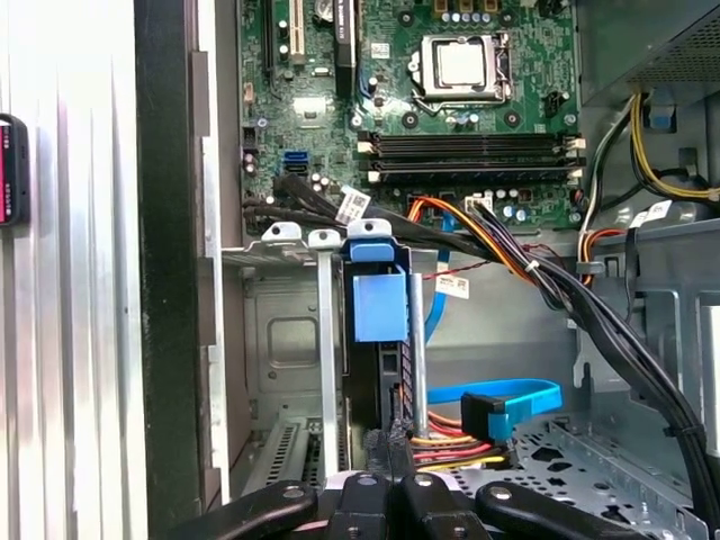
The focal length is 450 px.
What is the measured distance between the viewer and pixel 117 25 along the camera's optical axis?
326 mm

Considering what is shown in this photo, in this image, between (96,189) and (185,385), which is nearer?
(185,385)

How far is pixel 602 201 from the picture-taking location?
33.3cm

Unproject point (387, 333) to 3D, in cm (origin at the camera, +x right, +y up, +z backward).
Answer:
(1.1, -2.2, -17.5)

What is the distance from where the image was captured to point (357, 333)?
174 millimetres

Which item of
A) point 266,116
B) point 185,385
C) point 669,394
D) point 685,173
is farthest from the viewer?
point 685,173

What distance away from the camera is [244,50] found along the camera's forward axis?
12.33 inches

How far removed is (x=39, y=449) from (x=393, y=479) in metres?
0.311

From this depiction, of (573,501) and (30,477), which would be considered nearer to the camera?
(573,501)

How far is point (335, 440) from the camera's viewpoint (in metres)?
0.176

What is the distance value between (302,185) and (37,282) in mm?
218

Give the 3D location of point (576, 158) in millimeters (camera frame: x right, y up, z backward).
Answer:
(151, 82, -307)

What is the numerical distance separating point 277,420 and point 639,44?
34.1 cm

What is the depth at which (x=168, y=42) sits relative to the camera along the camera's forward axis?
155 millimetres

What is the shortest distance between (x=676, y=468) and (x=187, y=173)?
0.933 feet

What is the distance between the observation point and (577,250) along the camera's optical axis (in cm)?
32.6

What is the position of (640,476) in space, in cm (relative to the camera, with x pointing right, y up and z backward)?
(15.1, -10.7, -23.6)

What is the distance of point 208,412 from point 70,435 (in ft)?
0.770

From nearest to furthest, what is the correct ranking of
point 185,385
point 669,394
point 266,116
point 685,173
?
point 185,385 → point 669,394 → point 266,116 → point 685,173

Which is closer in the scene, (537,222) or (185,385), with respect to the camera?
(185,385)

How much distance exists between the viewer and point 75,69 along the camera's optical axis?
324 millimetres

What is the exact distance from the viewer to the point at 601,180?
32.3 centimetres

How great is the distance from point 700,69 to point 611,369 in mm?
199
